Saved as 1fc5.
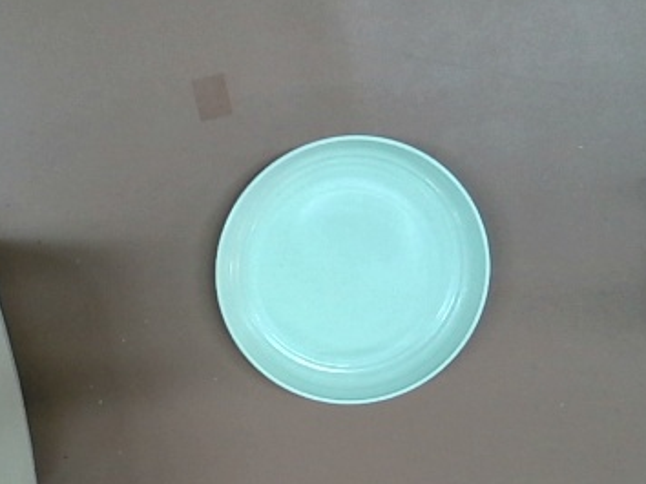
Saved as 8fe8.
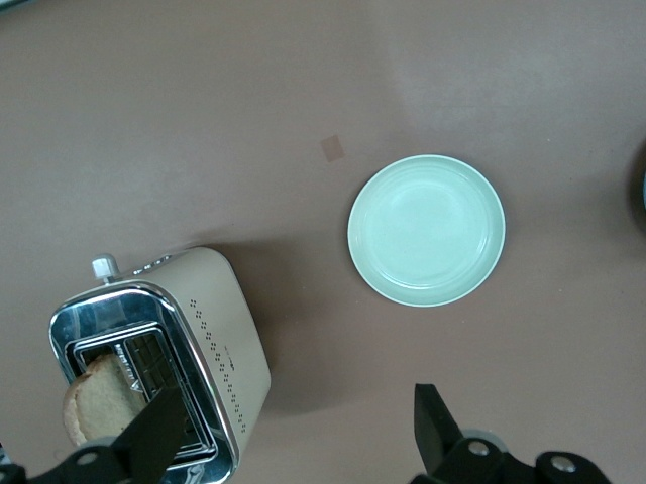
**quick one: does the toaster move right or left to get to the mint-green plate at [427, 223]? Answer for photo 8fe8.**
Right

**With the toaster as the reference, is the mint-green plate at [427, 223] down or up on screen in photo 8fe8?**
Up

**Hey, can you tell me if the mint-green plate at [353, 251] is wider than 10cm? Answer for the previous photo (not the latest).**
Yes

